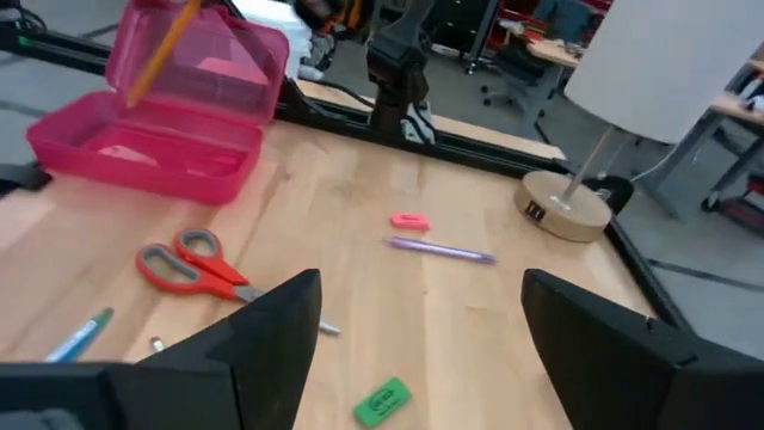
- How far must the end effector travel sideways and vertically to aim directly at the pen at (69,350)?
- Left: 9.2 in and down: 5.0 in.
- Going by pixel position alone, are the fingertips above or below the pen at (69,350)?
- Above.
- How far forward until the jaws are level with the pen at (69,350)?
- Around 4.9 in.
